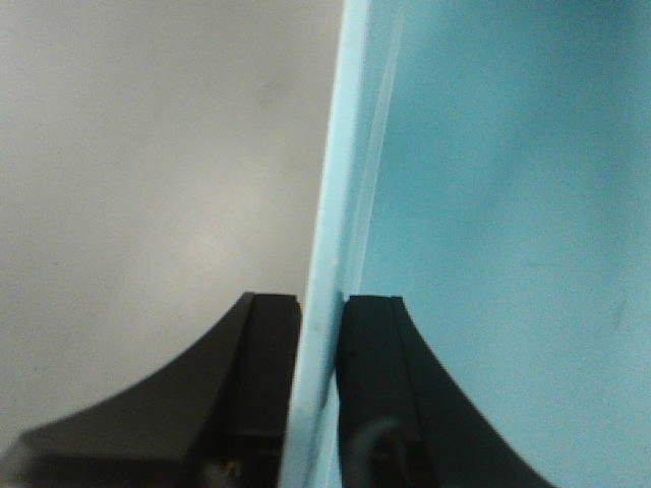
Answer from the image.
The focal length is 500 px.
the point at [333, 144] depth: 0.140 metres
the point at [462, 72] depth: 0.213 metres
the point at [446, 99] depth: 0.216 metres
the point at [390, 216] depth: 0.232 metres
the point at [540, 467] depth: 0.209 metres
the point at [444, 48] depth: 0.216 metres
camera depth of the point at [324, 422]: 0.119 metres
